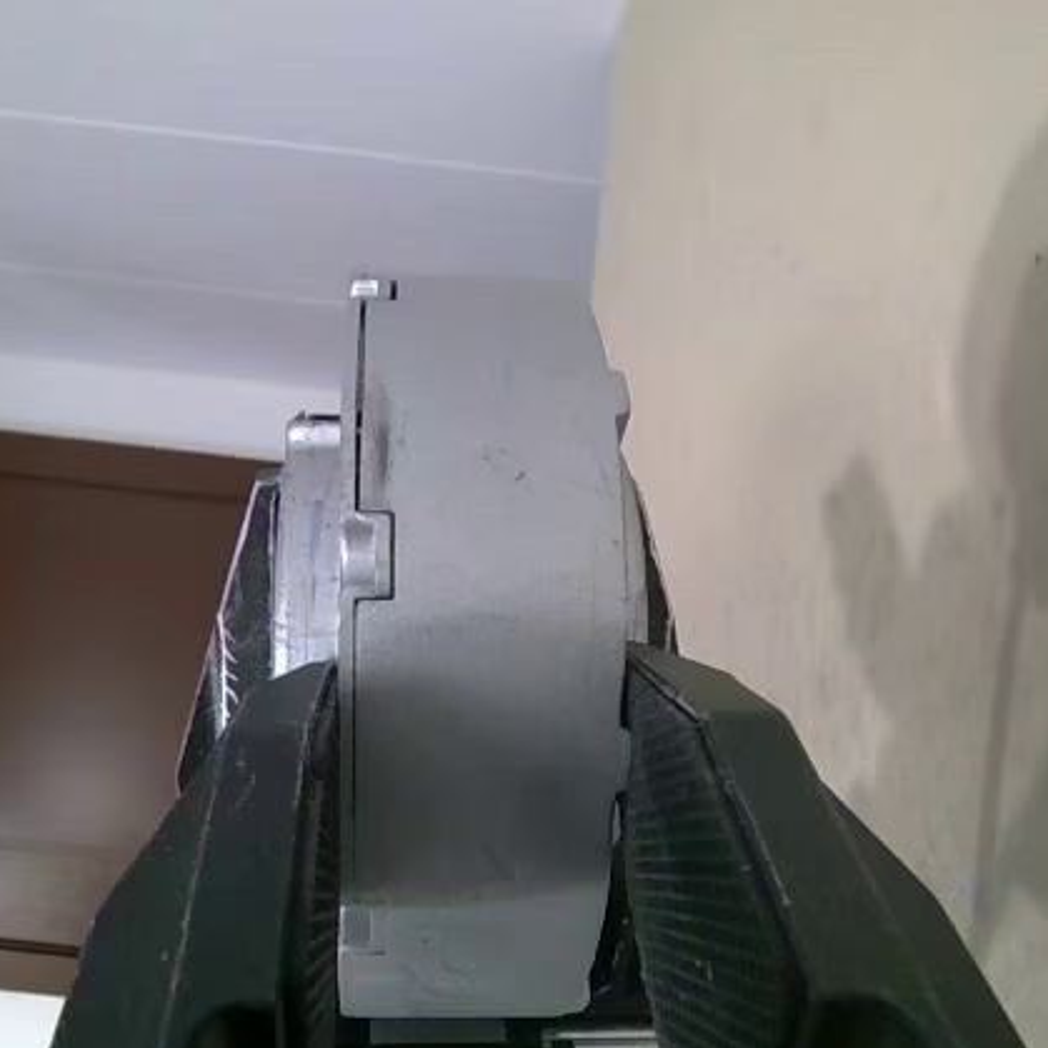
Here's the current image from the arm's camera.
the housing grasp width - 26 millimetres
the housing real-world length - 80 millimetres
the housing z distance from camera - 90 millimetres
